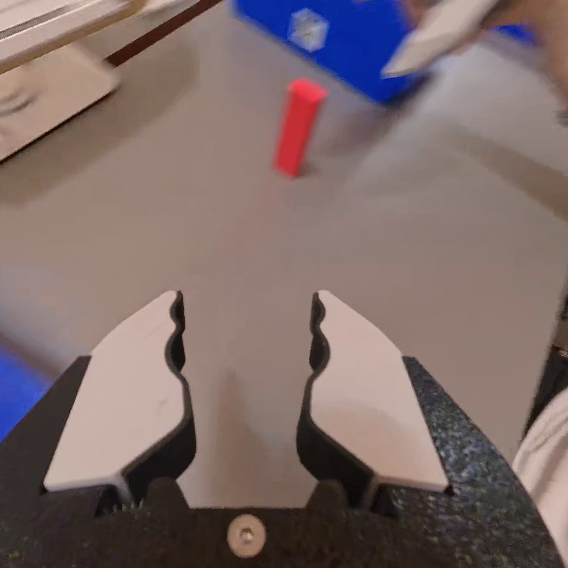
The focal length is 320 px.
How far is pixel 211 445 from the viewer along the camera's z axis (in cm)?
23.2

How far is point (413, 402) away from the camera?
78 mm

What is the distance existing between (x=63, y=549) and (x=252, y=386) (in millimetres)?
228

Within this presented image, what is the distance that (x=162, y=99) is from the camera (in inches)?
15.52

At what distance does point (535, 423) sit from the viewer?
0.366 m

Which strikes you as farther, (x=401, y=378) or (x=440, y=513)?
(x=401, y=378)

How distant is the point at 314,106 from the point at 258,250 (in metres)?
0.136

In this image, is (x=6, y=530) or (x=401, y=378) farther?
(x=401, y=378)

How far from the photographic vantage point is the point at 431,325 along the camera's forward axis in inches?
13.06

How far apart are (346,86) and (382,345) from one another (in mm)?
481

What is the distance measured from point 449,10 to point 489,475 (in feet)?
0.985

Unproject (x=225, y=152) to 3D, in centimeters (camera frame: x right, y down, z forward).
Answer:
(-7.1, -14.8, 37.8)

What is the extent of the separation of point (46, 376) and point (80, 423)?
222mm

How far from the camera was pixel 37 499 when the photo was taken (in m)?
0.048

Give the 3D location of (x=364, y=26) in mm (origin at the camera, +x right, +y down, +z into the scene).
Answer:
(87, -295, 419)

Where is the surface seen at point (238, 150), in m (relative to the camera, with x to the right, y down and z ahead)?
(-0.057, -0.152, 0.383)

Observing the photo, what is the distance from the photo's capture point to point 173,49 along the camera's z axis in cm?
44.1

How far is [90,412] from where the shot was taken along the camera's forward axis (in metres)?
0.066

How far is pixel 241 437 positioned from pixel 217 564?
0.219 metres

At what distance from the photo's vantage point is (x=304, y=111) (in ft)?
1.036
